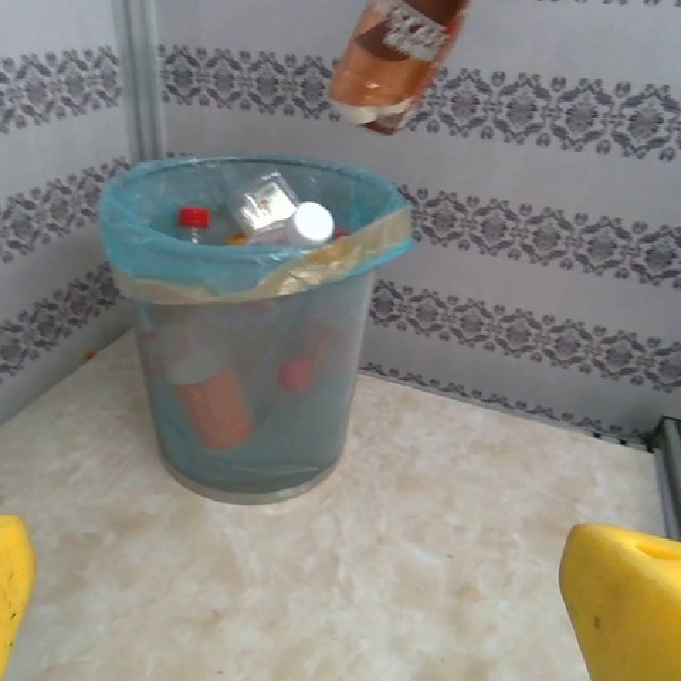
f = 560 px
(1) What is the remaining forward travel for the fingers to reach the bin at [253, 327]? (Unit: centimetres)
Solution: 33.1
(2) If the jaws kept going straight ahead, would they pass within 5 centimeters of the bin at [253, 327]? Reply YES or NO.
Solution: NO
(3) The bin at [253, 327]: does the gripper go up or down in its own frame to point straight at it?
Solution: down
